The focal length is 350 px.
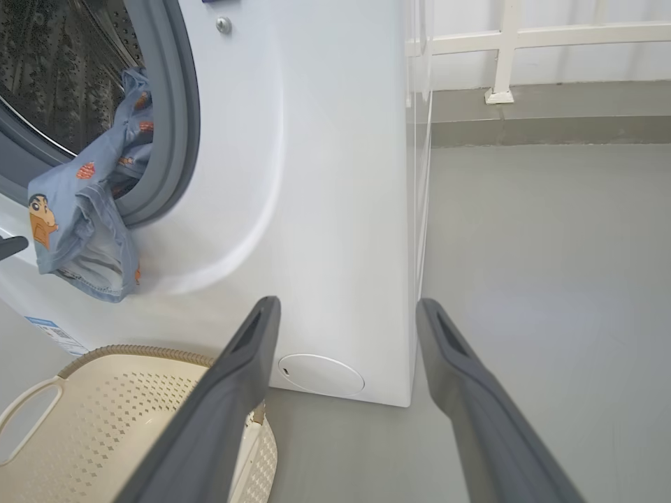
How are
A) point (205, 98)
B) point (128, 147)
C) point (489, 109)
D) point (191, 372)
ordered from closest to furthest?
1. point (205, 98)
2. point (128, 147)
3. point (191, 372)
4. point (489, 109)

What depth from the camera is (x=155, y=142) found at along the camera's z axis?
0.24m

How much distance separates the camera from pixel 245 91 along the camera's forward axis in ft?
0.67

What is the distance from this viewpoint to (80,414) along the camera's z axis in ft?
1.36

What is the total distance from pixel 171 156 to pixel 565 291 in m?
0.57

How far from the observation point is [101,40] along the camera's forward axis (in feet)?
1.66

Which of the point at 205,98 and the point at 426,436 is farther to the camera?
the point at 426,436

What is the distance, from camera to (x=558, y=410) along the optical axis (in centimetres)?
39.5

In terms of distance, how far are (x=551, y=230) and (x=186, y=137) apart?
0.64 m

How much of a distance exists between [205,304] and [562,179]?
77.4cm

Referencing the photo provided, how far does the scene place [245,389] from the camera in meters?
0.07

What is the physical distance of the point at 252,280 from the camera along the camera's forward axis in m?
0.30

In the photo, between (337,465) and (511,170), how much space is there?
2.345ft

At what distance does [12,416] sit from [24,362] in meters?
0.33

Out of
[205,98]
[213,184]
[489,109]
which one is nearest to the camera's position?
[205,98]

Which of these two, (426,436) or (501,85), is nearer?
(426,436)

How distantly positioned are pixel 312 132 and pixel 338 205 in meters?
0.05

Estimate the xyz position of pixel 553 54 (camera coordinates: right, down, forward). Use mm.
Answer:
(580, -526, 872)

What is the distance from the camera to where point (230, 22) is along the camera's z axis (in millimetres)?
180

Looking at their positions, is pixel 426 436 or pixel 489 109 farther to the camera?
pixel 489 109

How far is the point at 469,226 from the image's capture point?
2.172ft

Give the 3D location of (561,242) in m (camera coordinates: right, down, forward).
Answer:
(0.408, -0.015, 0.600)

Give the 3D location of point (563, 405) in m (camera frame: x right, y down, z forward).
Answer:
(0.276, 0.186, 0.399)
